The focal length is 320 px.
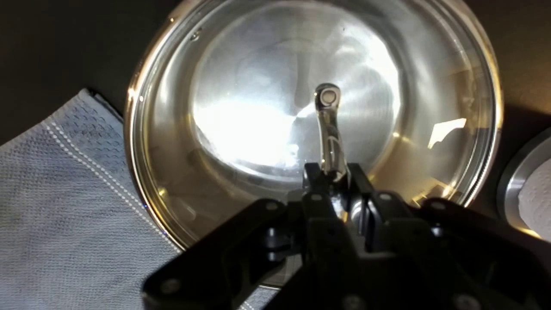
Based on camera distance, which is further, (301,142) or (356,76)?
(301,142)

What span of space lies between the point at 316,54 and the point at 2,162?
351 millimetres

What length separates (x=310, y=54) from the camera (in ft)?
1.030

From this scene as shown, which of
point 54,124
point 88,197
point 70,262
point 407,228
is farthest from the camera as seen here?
point 70,262

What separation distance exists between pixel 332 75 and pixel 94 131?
9.94 inches

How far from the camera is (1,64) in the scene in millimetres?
301

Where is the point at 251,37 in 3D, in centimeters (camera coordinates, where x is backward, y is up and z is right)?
(-30.2, 11.4, -2.5)

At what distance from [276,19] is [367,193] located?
0.222 metres

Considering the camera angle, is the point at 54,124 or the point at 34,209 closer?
the point at 54,124

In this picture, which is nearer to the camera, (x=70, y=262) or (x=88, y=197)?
(x=88, y=197)

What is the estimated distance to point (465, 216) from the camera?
0.114 m

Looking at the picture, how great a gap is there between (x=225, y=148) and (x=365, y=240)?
23.5 cm

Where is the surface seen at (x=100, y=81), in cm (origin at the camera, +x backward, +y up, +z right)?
(-31.5, 7.5, -17.6)

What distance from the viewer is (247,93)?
0.324m

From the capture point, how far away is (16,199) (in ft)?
1.164

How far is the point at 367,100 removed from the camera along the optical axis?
34.0cm

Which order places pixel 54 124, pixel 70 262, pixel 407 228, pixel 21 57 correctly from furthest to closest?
pixel 70 262 > pixel 54 124 > pixel 21 57 > pixel 407 228

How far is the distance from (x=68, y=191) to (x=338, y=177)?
1.092 ft

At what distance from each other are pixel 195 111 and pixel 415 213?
0.253 m

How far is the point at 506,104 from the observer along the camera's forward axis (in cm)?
35.6

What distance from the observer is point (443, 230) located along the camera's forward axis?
0.373 ft

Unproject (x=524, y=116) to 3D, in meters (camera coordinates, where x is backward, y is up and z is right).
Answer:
(-0.363, 0.045, 0.283)

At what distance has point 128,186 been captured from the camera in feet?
1.180
